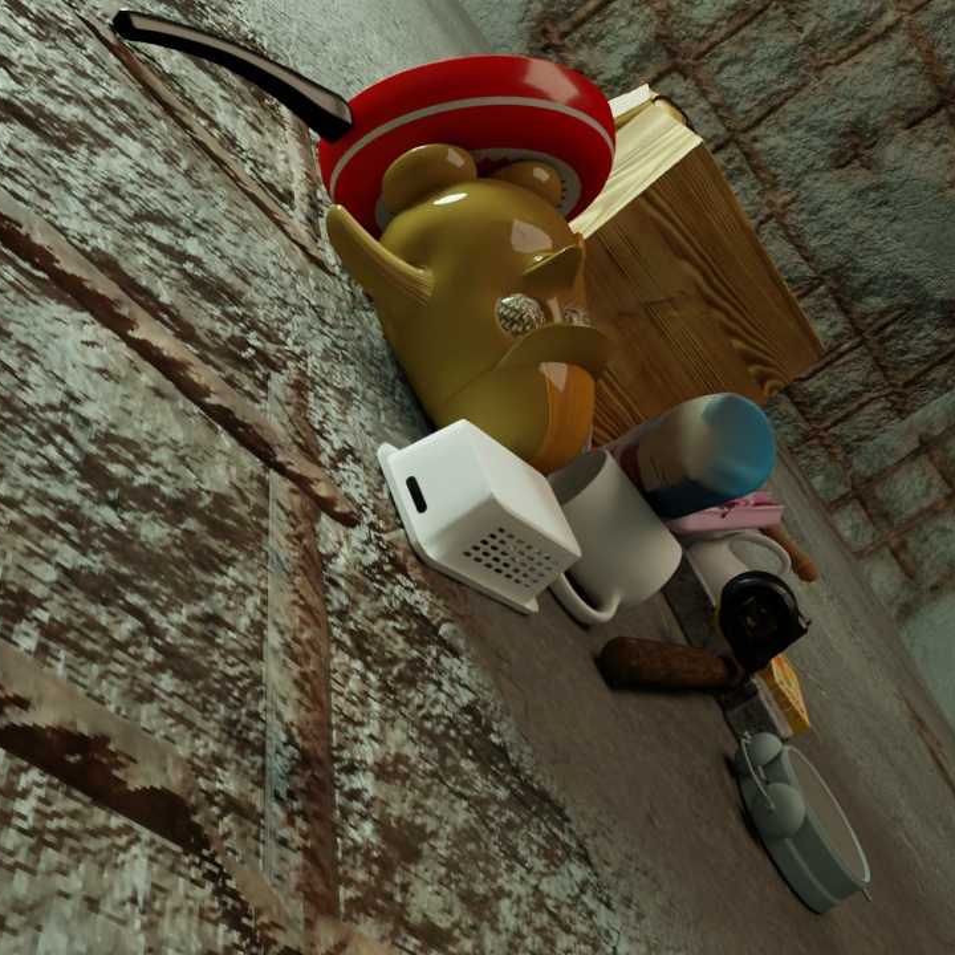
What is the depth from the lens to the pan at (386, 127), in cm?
80.7
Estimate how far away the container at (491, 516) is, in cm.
69.3
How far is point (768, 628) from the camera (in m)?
0.963
